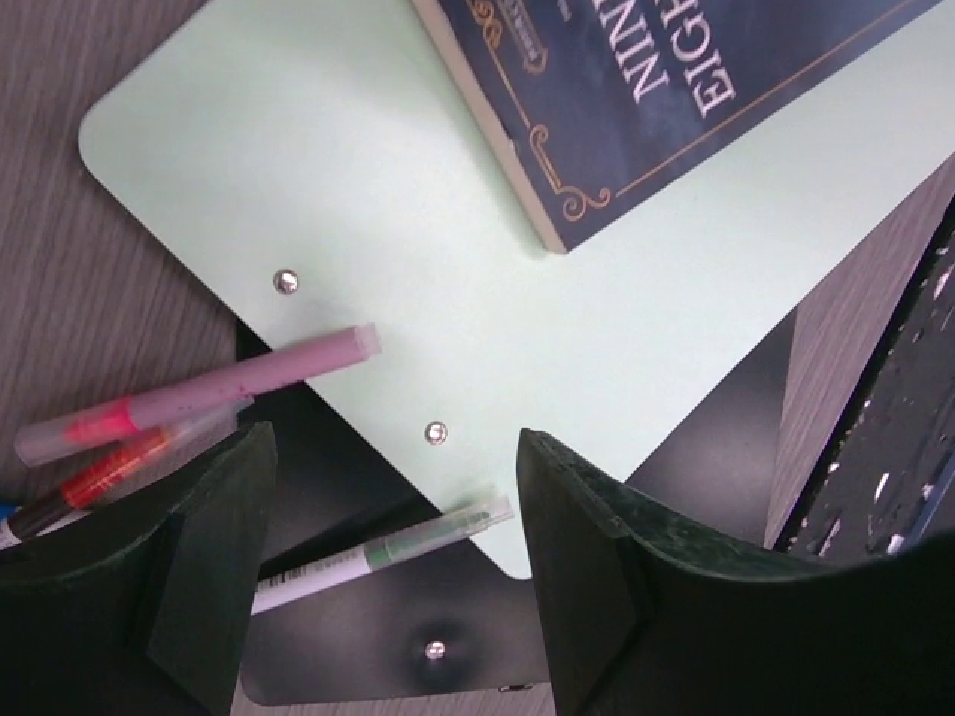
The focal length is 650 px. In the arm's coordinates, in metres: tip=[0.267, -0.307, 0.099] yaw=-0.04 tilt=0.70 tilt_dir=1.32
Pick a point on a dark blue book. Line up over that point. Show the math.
Dark blue book: at (612, 85)
Spot straight below the gripper: (357, 376)
Error right in the image ≈ 0.081 m
Error up in the image ≈ 0.093 m
Image right, in the arm's axes = (cos(yaw), sin(yaw)) = (cos(-0.04), sin(-0.04)) = (0.999, -0.040)
Image up, in the arm's axes = (-sin(yaw), cos(yaw)) = (0.040, 0.999)
Move = error right * image right + error up * image up = 0.081 * (0.999, -0.040) + 0.093 * (0.040, 0.999) = (0.085, 0.090) m
Target = tip + move = (0.267, -0.307) + (0.085, 0.090) = (0.352, -0.217) m
Length of the move = sqrt(0.085^2 + 0.090^2) = 0.124 m
Lined up before moving (within 0.02 m)? 0.124 >= 0.02, so no
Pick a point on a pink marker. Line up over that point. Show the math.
Pink marker: at (54, 439)
Spot straight below the gripper: (357, 376)
Error right in the image ≈ -0.095 m
Error up in the image ≈ -0.016 m
Image right, in the arm's axes = (cos(yaw), sin(yaw)) = (cos(-0.04), sin(-0.04)) = (0.999, -0.040)
Image up, in the arm's axes = (-sin(yaw), cos(yaw)) = (0.040, 0.999)
Move = error right * image right + error up * image up = -0.095 * (0.999, -0.040) + (-0.016) * (0.040, 0.999) = (-0.096, -0.012) m
Target = tip + move = (0.267, -0.307) + (-0.096, -0.012) = (0.171, -0.319) m
Length of the move = sqrt((-0.096)^2 + (-0.012)^2) = 0.097 m
Lined up before moving (within 0.02 m)? 0.097 >= 0.02, so no
